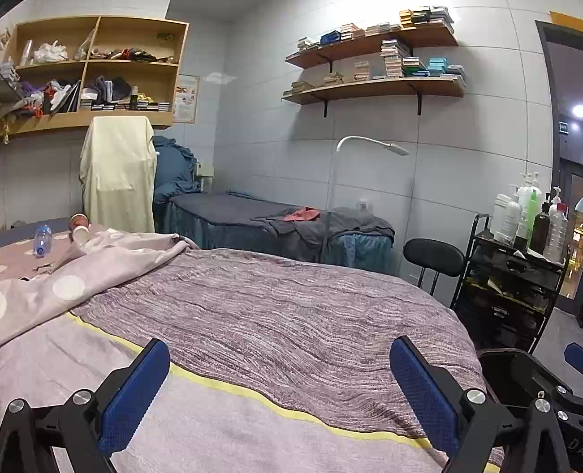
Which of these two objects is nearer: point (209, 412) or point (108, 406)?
point (108, 406)

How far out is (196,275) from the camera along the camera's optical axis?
583mm

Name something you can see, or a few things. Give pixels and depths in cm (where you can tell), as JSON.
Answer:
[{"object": "black trash bin", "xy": [504, 365], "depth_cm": 39.9}, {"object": "tipped paper cup", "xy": [80, 233], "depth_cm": 75.9}, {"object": "clear plastic bottle", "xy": [42, 240]}, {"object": "striped purple bedspread", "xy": [280, 311], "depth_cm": 43.9}, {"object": "dotted pink blanket", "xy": [56, 284], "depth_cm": 38.5}, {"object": "black stool", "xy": [434, 257], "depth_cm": 109.4}]

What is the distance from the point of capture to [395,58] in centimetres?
114.5

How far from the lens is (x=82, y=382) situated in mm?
213

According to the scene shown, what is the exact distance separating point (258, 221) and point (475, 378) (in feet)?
3.314

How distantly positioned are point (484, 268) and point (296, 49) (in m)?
2.147

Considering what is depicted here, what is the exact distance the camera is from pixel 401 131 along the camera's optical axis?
1.372m

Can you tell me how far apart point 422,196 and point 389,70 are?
694 millimetres

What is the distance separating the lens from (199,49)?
2.604 m

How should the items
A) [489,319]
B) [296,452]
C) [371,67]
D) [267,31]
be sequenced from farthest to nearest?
[267,31] > [371,67] > [489,319] > [296,452]

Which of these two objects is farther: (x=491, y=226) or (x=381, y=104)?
(x=381, y=104)

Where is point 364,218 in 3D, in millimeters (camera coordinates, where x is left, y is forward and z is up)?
(-347, 1290, 91)

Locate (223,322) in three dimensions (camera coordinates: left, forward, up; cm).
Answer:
(10.3, 39.4, -12.9)

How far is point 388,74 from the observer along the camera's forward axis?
119.2 centimetres

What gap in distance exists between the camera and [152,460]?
0.139 metres

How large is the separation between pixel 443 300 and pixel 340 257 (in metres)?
0.595

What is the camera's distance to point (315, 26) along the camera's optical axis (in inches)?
68.96
